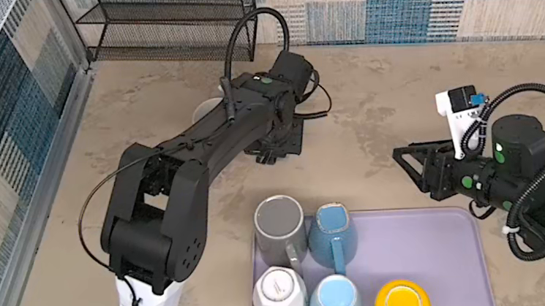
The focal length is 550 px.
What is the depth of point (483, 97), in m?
0.708
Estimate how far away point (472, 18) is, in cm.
123.4
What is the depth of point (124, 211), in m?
0.566
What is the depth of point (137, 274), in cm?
58.2
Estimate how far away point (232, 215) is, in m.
0.987
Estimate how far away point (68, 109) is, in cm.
119.8
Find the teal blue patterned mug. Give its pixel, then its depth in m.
(332, 239), 0.848 m
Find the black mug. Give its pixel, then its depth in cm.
(303, 88), 84.7 cm
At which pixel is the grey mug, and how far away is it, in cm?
(279, 222), 84.6 cm
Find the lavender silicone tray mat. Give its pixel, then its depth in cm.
(419, 299), 78.3 cm
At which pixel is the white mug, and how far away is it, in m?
(279, 301), 0.769 m
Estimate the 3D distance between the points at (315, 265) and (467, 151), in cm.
35.1
